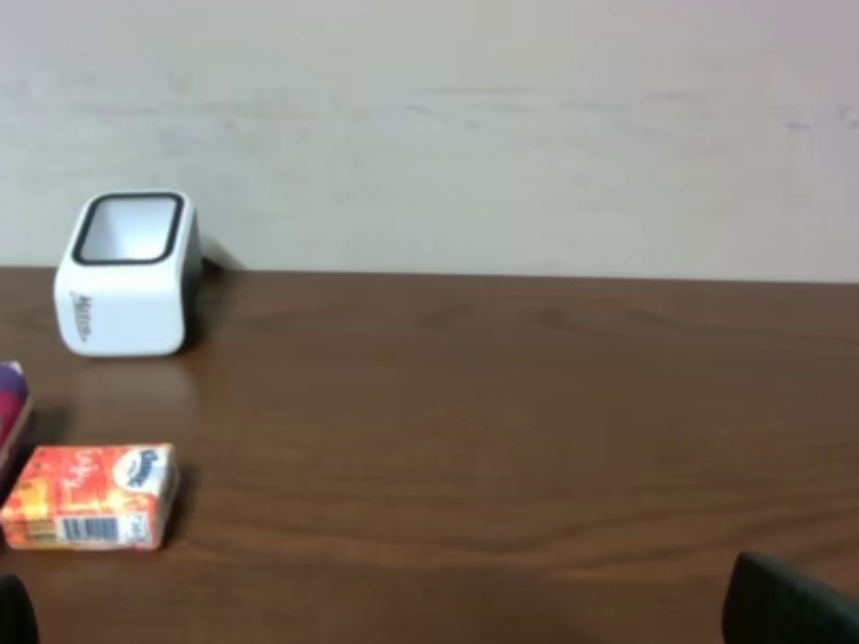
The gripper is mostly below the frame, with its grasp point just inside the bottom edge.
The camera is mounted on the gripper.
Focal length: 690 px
Prompt: Please report the distance between the lens and the bar wrapper seen at column 91, row 493. Answer in a sentence.
Response: The bar wrapper seen at column 91, row 493 sits about 12.4 inches away.

Prompt: Check: the bar wrapper seen at column 91, row 493 lies to the left of the end effector? (yes/no)
Response: yes

